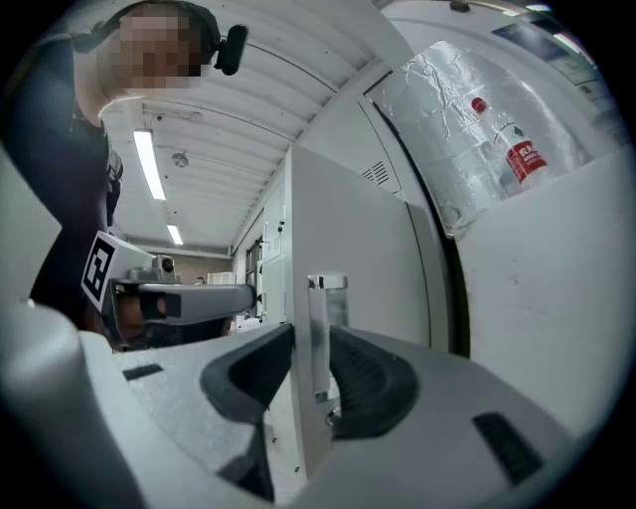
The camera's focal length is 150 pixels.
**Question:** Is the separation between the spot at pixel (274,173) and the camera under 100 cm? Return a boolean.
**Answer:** False

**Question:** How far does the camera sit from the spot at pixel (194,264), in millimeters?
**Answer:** 4096 mm

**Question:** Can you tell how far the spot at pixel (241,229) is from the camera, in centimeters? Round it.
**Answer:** 362 cm

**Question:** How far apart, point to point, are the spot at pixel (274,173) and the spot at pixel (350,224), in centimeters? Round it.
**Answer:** 224 cm

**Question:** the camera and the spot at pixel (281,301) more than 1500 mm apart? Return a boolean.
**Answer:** False

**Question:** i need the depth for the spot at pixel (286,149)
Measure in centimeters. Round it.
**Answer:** 166 cm

